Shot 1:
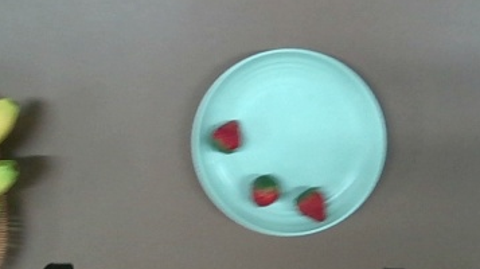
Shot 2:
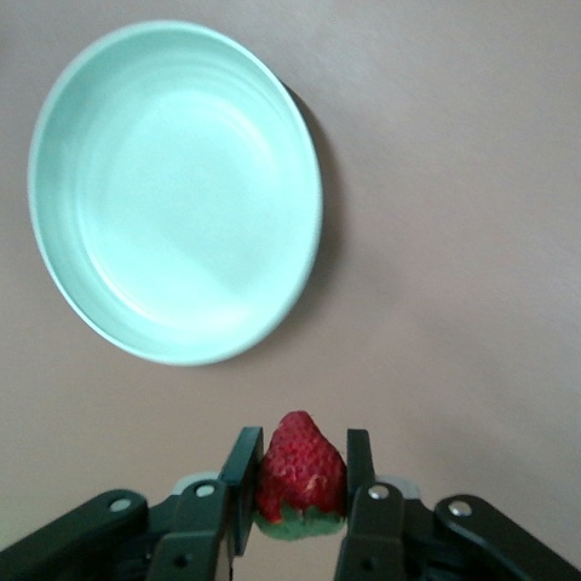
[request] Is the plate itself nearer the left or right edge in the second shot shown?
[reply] Left.
